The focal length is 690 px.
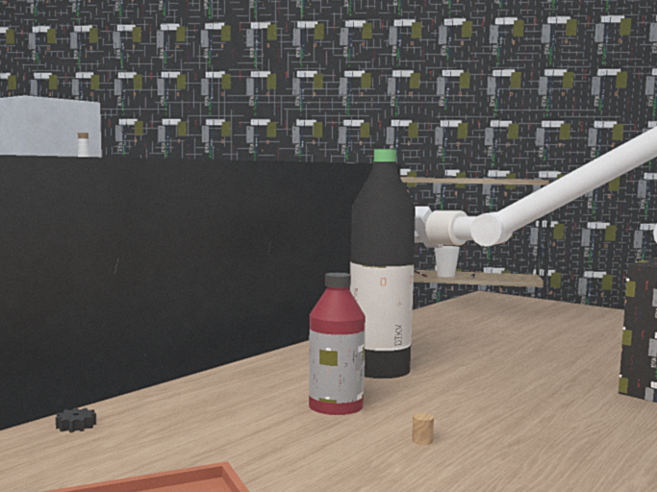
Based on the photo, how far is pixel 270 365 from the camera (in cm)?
100.0

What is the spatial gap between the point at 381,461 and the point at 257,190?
0.776 m

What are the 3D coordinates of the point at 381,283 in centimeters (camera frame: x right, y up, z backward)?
(7.1, -5.1, -93.1)

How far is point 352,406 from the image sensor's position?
31.83 inches

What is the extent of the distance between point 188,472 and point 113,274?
0.563 m

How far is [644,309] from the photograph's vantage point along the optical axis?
0.870 metres

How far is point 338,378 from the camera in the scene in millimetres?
798

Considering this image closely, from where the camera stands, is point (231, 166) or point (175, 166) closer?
point (175, 166)

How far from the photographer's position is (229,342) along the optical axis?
1332 mm

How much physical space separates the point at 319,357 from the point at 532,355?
17.05 inches

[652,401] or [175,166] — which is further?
[175,166]

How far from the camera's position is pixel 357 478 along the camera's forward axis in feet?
2.105

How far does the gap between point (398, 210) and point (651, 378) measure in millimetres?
381

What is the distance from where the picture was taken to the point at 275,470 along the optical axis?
655 mm

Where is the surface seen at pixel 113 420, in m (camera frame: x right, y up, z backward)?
(-0.241, -0.196, -0.775)

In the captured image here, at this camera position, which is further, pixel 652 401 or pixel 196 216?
pixel 196 216

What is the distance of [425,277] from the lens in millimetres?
2191
